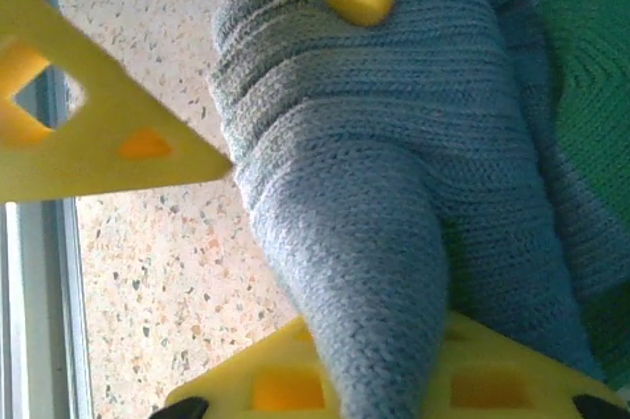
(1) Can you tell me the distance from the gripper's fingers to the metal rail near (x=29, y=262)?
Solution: Close to 207 millimetres.
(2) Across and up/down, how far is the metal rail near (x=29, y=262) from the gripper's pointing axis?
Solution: Shift 158 millimetres to the left and 74 millimetres down.
